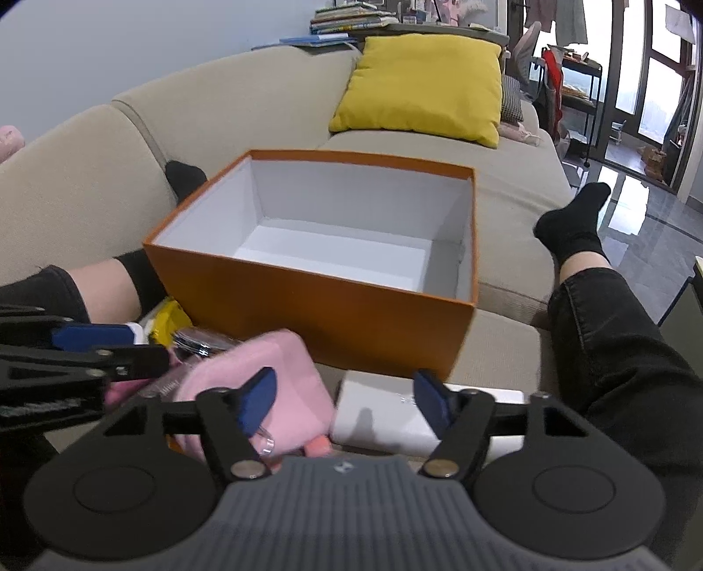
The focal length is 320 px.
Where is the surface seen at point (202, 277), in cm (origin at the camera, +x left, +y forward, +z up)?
(12.5, 27.1, 1.5)

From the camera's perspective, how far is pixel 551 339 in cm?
32.7

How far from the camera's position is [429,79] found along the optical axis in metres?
0.709

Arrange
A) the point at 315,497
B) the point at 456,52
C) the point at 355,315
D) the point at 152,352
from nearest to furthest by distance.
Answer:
the point at 315,497, the point at 152,352, the point at 355,315, the point at 456,52

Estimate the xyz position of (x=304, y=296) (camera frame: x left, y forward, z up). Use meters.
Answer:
(0.030, 0.244, -0.001)

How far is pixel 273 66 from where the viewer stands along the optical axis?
2.084ft

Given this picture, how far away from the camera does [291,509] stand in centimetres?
4.5

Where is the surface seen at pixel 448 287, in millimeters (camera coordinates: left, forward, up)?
(-118, 362, 9)

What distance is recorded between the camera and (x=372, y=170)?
0.370m

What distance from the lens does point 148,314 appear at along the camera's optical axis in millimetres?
371

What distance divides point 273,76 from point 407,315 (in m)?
0.698

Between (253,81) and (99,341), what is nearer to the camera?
(99,341)

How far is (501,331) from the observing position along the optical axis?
338 mm

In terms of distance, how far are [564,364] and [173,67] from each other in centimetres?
94.2

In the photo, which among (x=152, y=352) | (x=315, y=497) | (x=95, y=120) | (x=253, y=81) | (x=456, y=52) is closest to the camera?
(x=315, y=497)

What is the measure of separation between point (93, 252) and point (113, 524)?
0.448 meters

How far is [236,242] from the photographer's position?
422mm

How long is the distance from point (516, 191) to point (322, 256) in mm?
385

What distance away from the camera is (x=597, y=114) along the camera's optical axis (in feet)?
4.908

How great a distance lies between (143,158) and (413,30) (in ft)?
3.390

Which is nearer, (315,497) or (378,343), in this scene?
(315,497)

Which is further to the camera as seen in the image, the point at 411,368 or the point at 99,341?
the point at 411,368

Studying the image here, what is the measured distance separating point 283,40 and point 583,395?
3.627 feet
